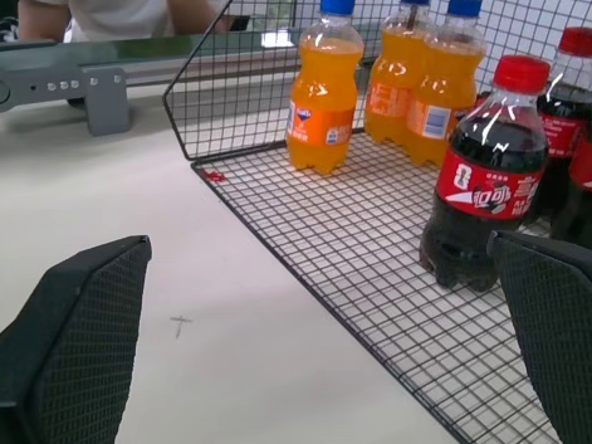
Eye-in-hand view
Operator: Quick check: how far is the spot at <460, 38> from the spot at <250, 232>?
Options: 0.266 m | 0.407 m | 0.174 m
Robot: 0.266 m
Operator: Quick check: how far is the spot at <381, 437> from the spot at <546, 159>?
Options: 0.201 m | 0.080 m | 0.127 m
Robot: 0.201 m
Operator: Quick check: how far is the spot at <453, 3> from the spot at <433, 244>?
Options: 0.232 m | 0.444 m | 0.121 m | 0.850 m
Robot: 0.232 m
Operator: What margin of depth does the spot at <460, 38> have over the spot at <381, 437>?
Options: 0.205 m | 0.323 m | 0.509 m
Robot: 0.205 m
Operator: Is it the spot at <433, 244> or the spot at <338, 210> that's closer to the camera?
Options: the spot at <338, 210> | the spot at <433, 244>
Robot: the spot at <433, 244>
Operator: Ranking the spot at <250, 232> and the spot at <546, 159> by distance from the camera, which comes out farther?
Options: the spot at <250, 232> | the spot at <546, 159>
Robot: the spot at <250, 232>
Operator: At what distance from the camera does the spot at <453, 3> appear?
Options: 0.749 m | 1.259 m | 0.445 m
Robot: 0.445 m
